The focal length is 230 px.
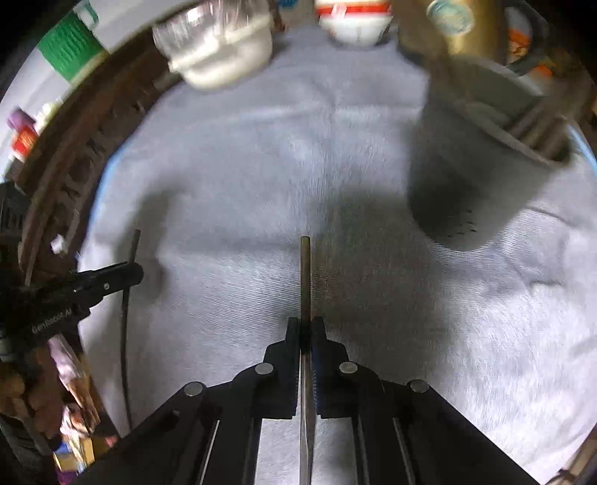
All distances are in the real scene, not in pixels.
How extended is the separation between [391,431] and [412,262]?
11.3 cm

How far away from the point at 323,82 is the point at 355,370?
11.67 inches

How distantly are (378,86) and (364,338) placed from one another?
0.261 metres

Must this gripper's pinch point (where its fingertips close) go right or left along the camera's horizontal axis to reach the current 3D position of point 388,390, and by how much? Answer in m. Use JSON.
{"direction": "right", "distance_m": 0.029}

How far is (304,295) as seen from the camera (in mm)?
142

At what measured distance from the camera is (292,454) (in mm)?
122

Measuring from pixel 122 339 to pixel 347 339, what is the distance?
23.5 centimetres

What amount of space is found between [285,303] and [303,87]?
0.252m

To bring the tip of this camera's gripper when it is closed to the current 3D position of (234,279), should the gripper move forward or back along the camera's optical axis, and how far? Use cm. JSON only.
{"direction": "forward", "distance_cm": 3.9}

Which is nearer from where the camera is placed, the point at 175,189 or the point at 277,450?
the point at 277,450

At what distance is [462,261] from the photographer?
128 millimetres

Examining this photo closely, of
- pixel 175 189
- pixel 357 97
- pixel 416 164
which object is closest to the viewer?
pixel 416 164

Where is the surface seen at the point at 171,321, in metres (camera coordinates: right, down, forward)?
(-0.114, 0.051, 0.174)

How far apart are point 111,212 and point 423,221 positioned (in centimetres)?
39.6

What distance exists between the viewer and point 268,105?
8.80 inches

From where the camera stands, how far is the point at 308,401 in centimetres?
12.4

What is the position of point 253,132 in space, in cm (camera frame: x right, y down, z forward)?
(-5.2, -13.9, 21.3)

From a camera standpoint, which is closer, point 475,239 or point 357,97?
point 475,239

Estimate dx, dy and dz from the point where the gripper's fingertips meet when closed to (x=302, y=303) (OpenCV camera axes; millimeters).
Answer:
(-1, -11, 11)

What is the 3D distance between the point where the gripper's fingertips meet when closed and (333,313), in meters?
0.024

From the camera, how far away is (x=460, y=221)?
0.103 m

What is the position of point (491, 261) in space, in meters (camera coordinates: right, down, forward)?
(0.134, -0.001, 0.121)

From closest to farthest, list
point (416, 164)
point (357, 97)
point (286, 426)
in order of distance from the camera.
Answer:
point (286, 426), point (416, 164), point (357, 97)

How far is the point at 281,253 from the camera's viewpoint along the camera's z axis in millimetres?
164

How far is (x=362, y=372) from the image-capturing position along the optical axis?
0.076m

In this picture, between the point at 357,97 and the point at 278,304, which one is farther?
the point at 357,97

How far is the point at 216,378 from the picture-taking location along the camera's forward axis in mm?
151
